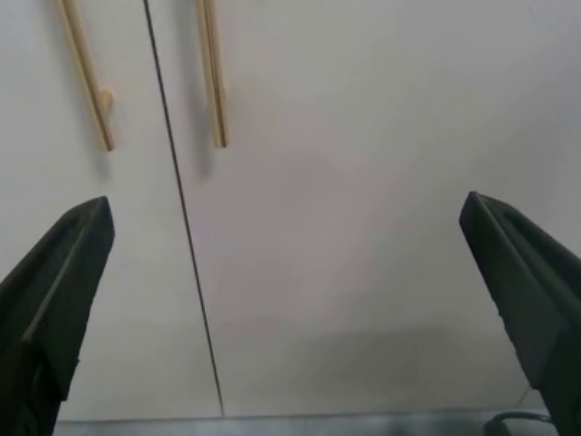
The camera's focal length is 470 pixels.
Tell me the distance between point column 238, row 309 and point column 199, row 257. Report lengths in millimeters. 89 millimetres
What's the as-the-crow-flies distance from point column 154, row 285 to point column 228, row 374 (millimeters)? 191 millimetres
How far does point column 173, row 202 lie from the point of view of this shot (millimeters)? 406 millimetres
